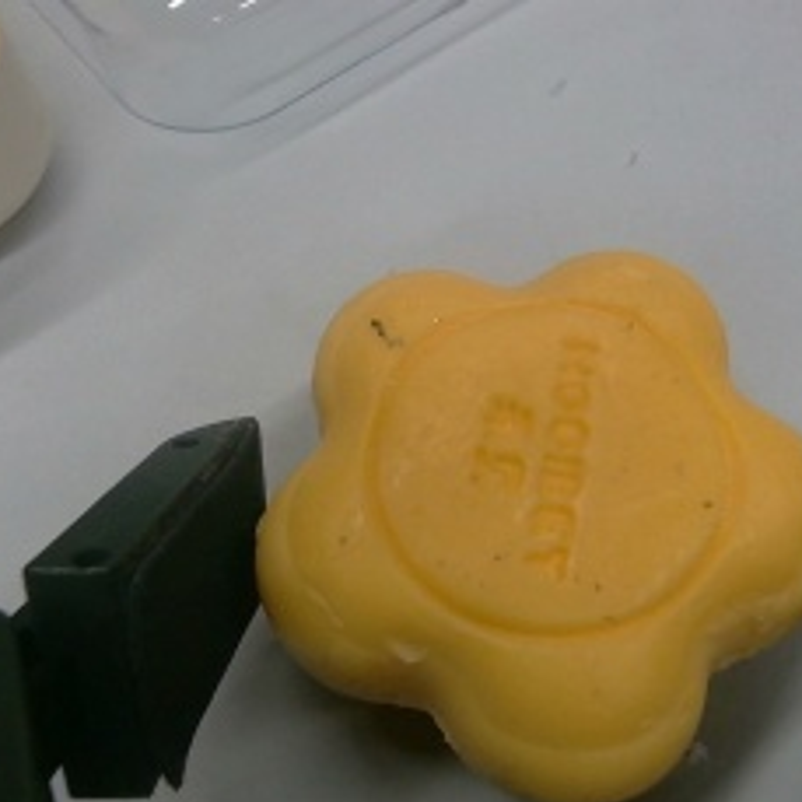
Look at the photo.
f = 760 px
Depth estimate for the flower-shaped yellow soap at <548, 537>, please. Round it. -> 8 cm.
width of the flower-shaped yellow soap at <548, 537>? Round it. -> 6 cm.
